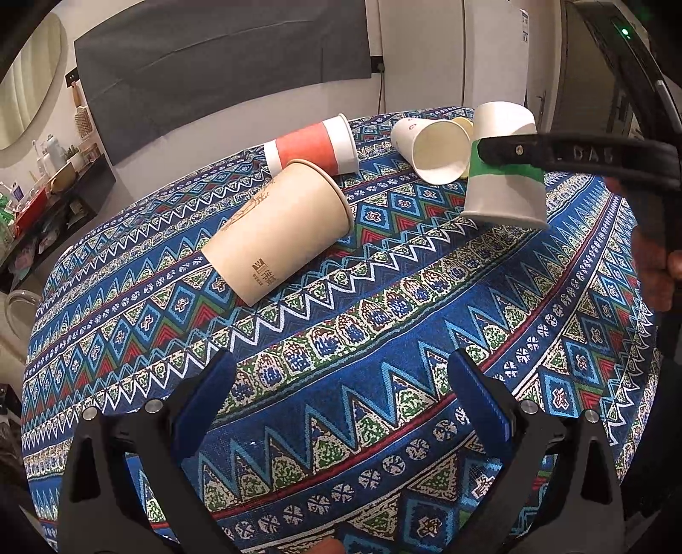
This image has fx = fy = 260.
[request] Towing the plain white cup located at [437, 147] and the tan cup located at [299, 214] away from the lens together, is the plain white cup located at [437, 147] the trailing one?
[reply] no
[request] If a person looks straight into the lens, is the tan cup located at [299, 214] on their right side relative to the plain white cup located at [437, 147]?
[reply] yes
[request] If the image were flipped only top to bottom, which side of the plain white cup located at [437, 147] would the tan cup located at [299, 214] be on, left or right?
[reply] left
